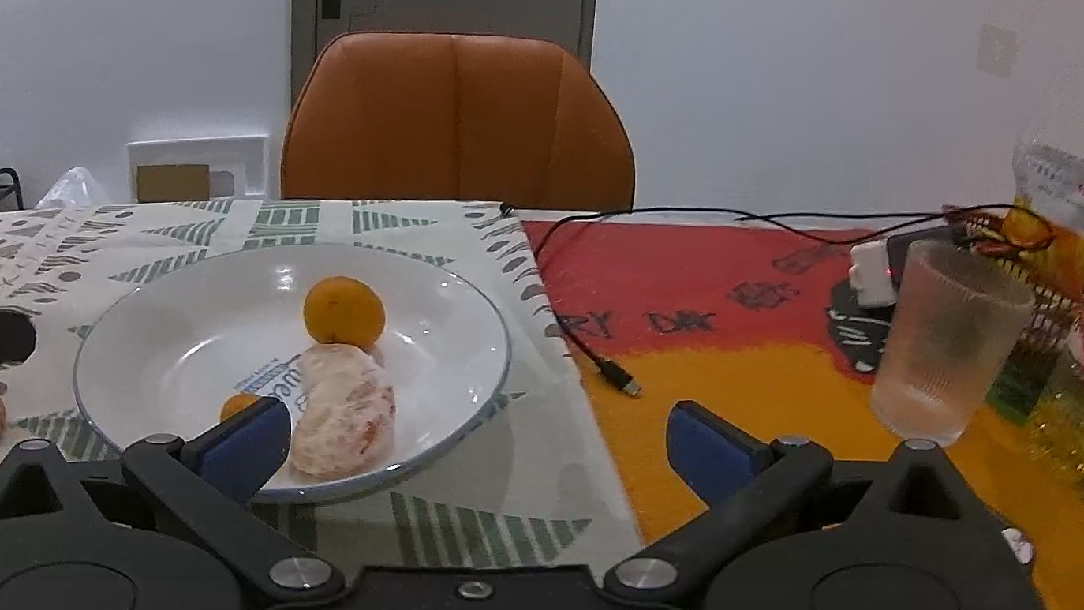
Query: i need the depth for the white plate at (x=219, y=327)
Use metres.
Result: about 0.312 metres
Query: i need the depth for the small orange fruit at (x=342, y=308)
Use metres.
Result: about 0.292 metres
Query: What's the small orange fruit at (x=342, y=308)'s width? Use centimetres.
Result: about 4.4 centimetres
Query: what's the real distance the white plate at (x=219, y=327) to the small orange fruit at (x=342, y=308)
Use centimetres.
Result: about 8.1 centimetres
